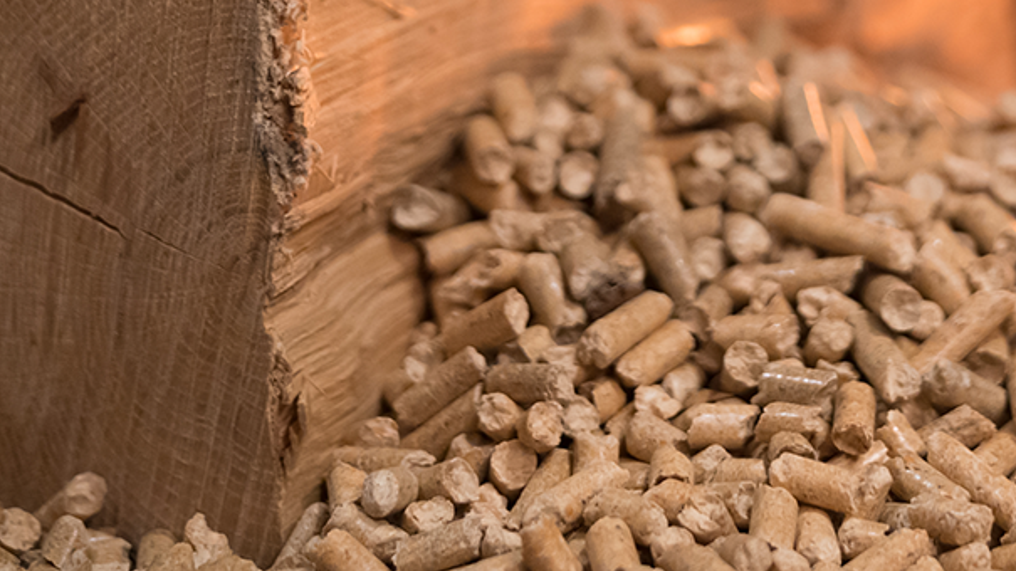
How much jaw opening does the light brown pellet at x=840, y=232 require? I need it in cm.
I'd say 0.6 centimetres.

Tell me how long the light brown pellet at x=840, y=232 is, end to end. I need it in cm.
Probably 2.3 centimetres.

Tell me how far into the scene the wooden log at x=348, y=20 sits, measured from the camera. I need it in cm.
The camera is 42.0 centimetres from the wooden log at x=348, y=20.

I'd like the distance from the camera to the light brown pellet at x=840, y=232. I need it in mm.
The depth is 441 millimetres.

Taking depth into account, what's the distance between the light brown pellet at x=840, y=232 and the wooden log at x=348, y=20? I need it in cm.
Approximately 7.6 centimetres.

